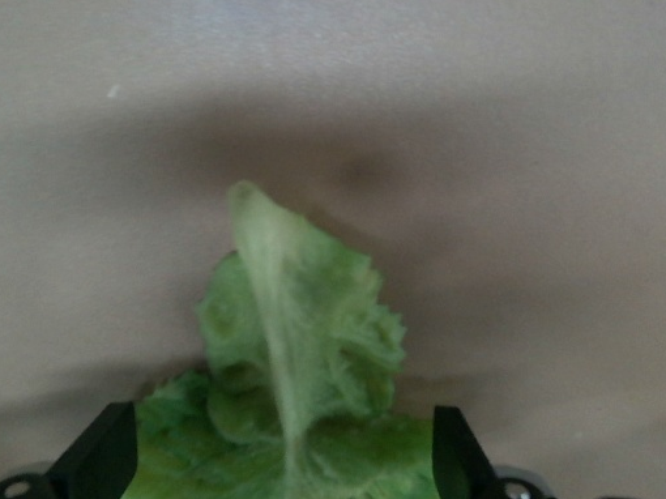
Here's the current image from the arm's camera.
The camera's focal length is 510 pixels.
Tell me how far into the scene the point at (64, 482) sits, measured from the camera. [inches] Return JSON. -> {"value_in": 4.5}
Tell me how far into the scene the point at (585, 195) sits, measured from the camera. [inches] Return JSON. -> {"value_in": 6.0}
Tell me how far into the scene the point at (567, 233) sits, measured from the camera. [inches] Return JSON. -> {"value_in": 6.1}
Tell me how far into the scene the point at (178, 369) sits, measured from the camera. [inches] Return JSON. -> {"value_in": 6.4}
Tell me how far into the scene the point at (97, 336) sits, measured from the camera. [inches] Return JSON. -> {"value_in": 6.2}
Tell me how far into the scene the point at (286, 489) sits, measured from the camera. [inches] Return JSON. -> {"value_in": 6.0}
